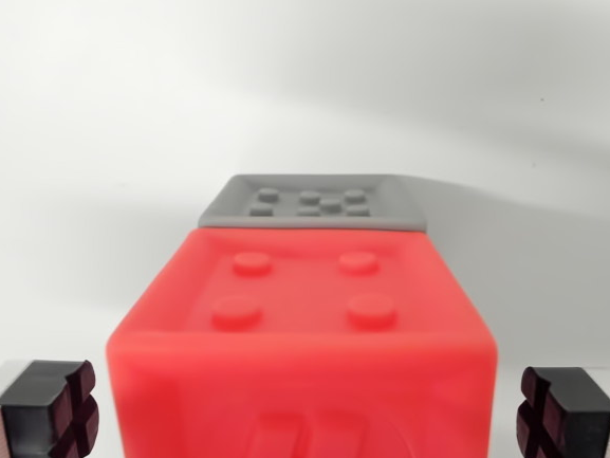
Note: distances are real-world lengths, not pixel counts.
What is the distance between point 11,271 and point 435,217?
5.61 inches

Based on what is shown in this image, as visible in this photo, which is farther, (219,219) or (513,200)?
(513,200)

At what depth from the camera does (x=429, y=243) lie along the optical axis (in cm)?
11.5

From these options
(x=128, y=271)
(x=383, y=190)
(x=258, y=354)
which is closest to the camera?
(x=258, y=354)

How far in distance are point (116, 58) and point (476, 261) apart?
130mm

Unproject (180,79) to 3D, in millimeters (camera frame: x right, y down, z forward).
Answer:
(-38, -45, 165)

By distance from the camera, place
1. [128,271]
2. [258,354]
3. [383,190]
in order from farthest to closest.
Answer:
[128,271]
[383,190]
[258,354]

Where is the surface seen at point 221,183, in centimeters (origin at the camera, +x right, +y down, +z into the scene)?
(-2.7, -1.5, 17.3)

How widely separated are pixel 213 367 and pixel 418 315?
32 millimetres

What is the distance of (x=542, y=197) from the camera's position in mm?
172

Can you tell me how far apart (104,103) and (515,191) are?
13.2 centimetres

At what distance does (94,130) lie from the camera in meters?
0.170

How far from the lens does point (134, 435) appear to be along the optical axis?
0.250ft

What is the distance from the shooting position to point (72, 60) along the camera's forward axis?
16.4 cm

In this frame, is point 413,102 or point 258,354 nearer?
point 258,354

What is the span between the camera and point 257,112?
0.167 meters

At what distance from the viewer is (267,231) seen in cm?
12.2

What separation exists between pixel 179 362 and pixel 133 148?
0.369ft

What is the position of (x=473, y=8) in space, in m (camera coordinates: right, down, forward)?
(0.049, -0.064, 0.158)

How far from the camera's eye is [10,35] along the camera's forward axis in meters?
0.163

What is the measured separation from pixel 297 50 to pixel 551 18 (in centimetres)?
7.5

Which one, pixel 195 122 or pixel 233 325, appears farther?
pixel 195 122

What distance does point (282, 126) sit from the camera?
0.551ft
